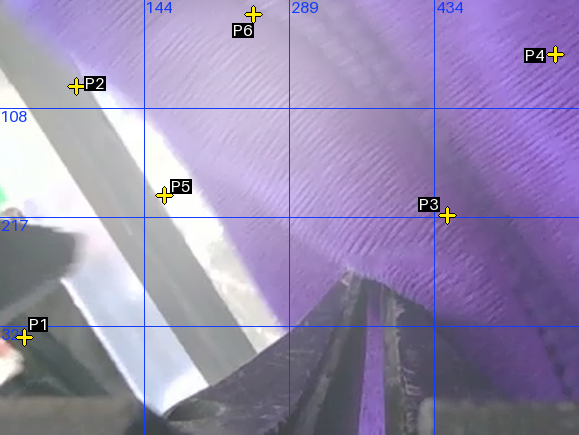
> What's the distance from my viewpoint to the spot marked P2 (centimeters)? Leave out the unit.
35.0
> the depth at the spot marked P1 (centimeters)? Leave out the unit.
112.3
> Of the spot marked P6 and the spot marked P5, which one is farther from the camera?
spot marked P5
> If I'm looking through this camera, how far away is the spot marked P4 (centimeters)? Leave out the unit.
9.4
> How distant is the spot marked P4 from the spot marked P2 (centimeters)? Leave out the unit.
29.6
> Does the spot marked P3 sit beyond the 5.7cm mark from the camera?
Yep.
